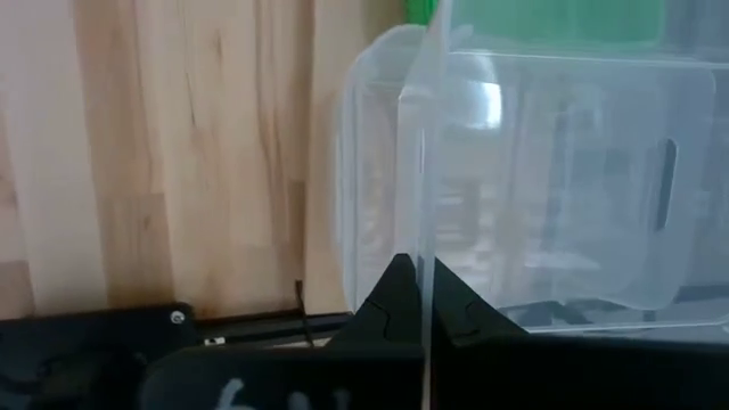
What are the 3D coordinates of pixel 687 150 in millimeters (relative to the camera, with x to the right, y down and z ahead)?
(222, -39, 256)

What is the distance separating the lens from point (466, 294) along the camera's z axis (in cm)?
7.8

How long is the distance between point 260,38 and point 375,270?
192 mm

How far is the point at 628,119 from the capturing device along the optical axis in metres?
0.25

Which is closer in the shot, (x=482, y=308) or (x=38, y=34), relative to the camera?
(x=482, y=308)

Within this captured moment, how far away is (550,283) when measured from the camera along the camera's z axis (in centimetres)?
26.5

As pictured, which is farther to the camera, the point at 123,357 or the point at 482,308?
the point at 123,357

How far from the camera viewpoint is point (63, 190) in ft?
0.83

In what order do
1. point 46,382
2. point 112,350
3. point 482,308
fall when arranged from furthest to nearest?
1. point 112,350
2. point 46,382
3. point 482,308

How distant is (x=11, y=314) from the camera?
258mm

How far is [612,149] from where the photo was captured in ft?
0.82

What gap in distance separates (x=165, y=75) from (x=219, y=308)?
0.593 feet

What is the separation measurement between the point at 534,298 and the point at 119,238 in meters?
0.30

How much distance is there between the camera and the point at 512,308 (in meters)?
0.26

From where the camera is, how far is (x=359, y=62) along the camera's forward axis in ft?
0.83

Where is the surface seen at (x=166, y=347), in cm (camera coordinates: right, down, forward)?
(-14.6, 10.2, 26.8)

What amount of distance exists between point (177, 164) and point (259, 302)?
0.13 metres
